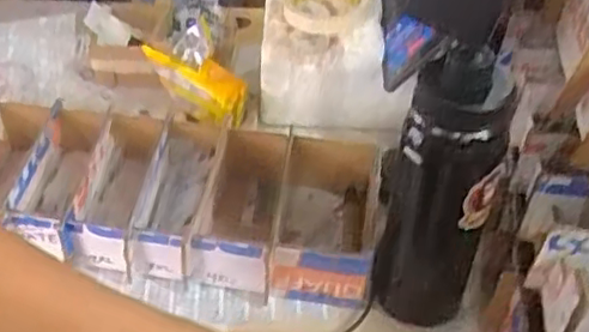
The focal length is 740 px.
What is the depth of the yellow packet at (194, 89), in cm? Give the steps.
Endpoints: (144, 57), (246, 85)
Real size ≈ 12.4 cm
Size in pixels = √((246 - 144)² + (85 - 57)²) = 106 px
Distance = focal length · real size / size in pixels = 740 · 12.4 / 106 = 86.6 cm
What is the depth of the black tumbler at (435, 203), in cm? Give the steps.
Endpoints: (485, 45), (405, 323)
Real size ≈ 24.0 cm
Size in pixels = √((485 - 405)² + (323 - 45)²) = 289 px
Distance = focal length · real size / size in pixels = 740 · 24.0 / 289 = 61.5 cm
